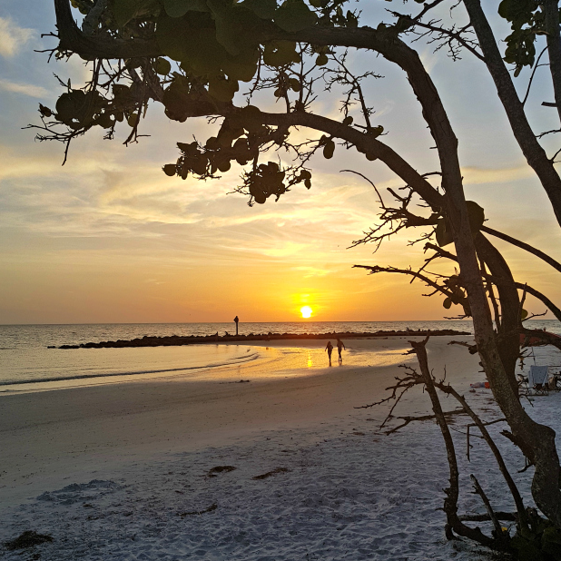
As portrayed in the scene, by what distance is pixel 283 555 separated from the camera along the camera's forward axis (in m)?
4.26

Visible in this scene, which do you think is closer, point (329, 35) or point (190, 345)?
point (329, 35)

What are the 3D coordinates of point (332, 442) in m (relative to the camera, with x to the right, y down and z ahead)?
(1.01, 3.13, 8.56)

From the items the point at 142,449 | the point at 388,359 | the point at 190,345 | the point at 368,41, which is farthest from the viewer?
the point at 190,345

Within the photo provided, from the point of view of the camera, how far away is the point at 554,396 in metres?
12.8

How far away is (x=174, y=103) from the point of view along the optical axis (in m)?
2.91

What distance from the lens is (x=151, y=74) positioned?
10.5 feet

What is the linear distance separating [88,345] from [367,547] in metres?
62.2

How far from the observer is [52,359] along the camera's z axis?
3868cm

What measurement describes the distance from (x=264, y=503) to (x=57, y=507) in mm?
2625

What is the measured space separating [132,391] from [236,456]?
1120 centimetres

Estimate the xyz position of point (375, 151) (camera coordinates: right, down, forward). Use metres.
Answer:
(0.68, -0.93, 3.22)

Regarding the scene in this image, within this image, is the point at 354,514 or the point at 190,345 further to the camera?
the point at 190,345

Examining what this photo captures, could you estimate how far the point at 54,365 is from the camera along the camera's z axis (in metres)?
32.3

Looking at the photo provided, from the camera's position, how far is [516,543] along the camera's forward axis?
11.3 ft

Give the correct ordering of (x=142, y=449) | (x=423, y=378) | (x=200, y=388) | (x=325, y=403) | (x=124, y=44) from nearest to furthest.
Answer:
(x=124, y=44)
(x=423, y=378)
(x=142, y=449)
(x=325, y=403)
(x=200, y=388)

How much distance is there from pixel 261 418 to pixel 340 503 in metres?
6.08

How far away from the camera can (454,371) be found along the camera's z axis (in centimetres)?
2271

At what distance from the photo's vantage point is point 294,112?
331cm

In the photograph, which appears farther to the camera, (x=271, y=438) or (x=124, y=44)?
(x=271, y=438)

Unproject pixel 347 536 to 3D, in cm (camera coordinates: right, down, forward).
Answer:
(69, 266, 459)

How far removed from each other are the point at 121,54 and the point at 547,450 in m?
3.48

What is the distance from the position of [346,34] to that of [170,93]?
1.16 metres
